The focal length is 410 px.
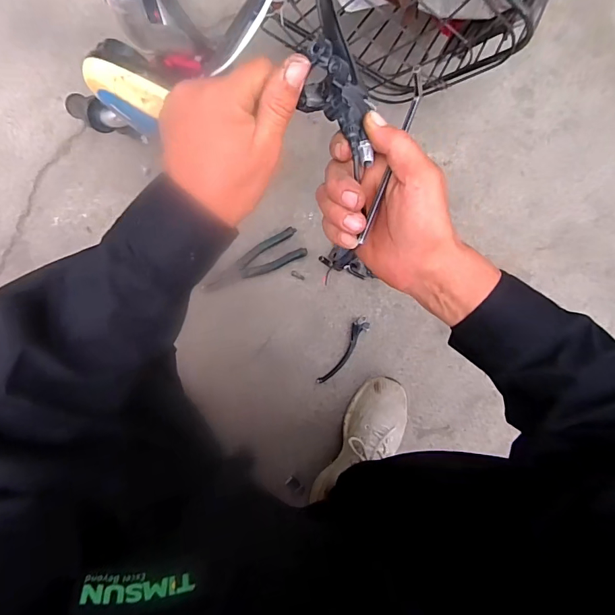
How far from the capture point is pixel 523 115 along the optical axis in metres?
0.72

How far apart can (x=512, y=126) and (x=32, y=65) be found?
0.83m

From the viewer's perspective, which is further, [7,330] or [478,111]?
[478,111]

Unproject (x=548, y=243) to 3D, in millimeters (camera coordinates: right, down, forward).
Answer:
(429, -113, 724)

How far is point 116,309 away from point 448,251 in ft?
0.76

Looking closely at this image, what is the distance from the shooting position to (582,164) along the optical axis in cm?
72.0

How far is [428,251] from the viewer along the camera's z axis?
0.946ft

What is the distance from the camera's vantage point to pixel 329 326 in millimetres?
729

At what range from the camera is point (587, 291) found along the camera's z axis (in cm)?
73.4

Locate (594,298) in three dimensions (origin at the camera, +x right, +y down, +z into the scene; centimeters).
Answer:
(51.8, -1.6, 73.6)

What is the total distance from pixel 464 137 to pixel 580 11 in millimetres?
295

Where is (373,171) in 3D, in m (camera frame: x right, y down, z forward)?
(0.050, -0.102, 0.307)

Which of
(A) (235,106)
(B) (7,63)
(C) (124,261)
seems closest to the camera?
(A) (235,106)

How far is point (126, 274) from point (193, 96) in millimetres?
123

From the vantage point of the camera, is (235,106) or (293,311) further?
(293,311)

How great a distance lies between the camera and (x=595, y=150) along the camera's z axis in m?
0.72

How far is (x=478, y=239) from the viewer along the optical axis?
0.72m

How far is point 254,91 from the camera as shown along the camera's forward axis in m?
0.25

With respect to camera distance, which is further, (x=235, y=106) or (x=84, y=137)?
(x=84, y=137)

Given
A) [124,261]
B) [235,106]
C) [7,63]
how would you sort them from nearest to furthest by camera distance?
[235,106] < [124,261] < [7,63]

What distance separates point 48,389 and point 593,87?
3.023 ft

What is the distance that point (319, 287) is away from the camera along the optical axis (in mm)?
718

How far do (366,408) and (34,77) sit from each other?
79.5 centimetres
